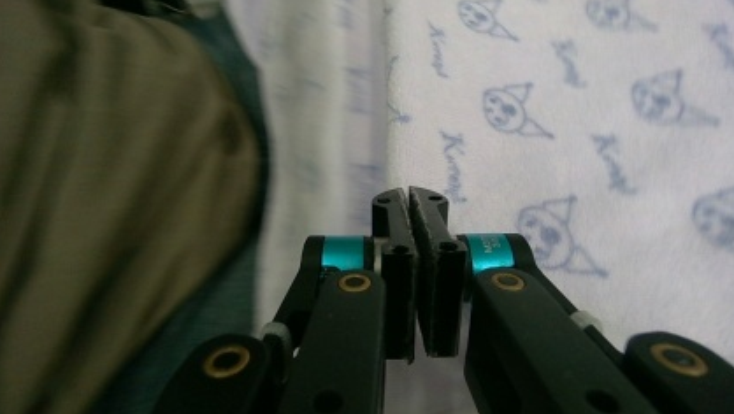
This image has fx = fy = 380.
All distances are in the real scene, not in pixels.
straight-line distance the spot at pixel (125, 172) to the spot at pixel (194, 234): 4.9cm
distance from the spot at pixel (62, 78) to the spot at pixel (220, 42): 14.8cm
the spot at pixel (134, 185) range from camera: 20.3cm
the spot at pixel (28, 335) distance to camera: 17.6cm
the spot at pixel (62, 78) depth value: 19.8cm
